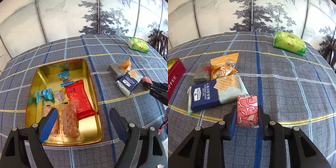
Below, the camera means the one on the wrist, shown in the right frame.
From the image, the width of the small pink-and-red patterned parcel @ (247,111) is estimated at 0.028 m.
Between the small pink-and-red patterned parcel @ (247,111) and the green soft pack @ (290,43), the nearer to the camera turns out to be the small pink-and-red patterned parcel.
